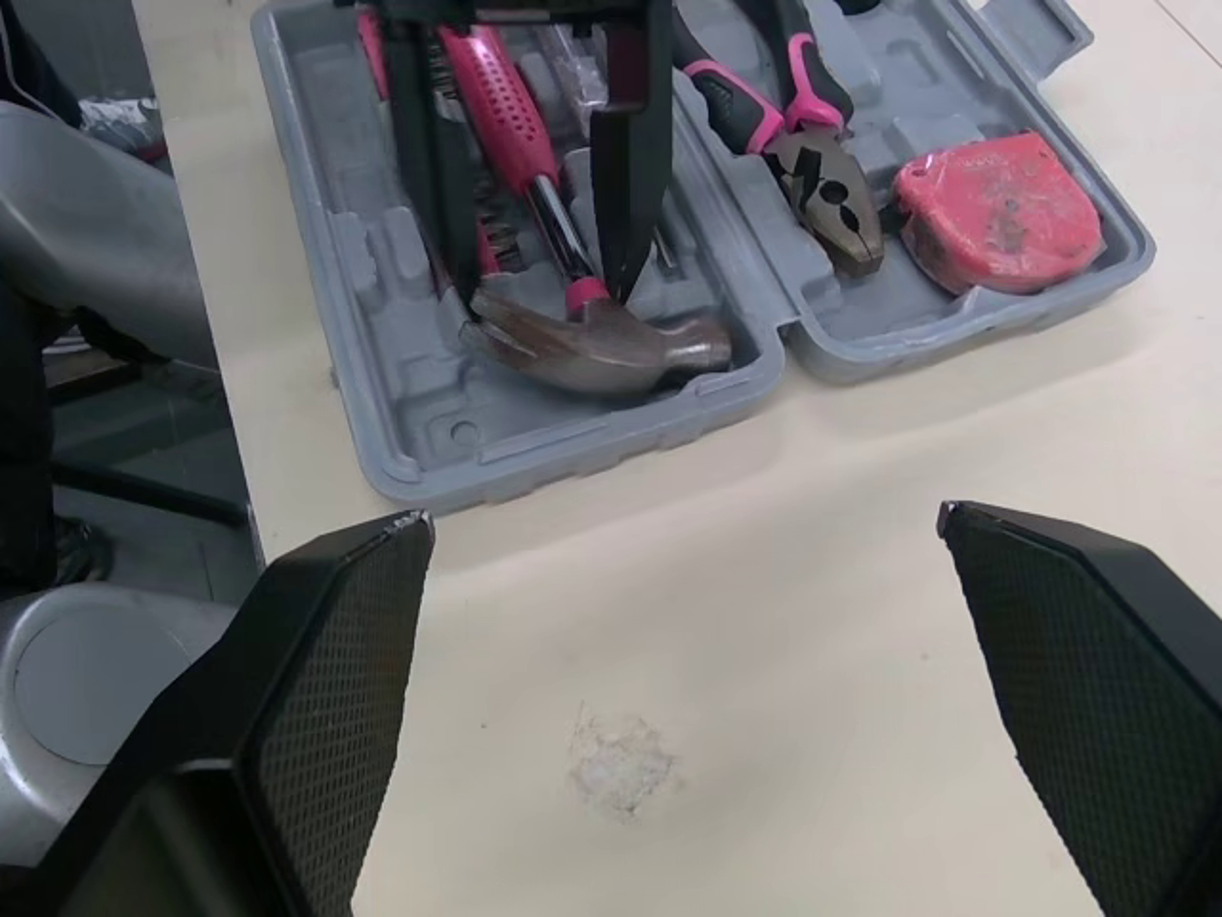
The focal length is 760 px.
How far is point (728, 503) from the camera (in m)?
0.215
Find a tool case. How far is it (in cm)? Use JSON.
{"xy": [344, 247], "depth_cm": 22.7}
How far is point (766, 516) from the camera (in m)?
0.213
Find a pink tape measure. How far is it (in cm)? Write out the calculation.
Pixel: (999, 207)
Endpoints: (901, 235), (1091, 201)
Span in the image = √((1091 − 901)² + (235 − 201)²) = 193 px
Actual span ≈ 5.9 cm
Depth = focal length × actual span / span in the image = 760 × 5.9 / 193 = 23.2 cm
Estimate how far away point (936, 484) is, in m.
0.220
